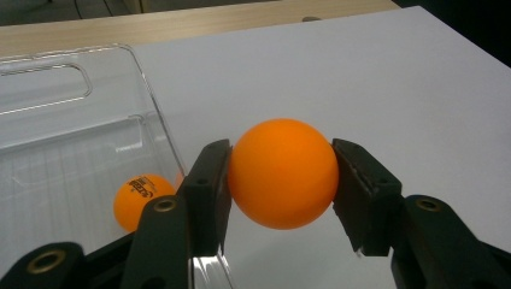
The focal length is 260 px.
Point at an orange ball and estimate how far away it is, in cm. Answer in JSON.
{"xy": [282, 175], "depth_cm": 7.1}
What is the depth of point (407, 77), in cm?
36.7
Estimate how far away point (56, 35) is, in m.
0.319
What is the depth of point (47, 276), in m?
0.049
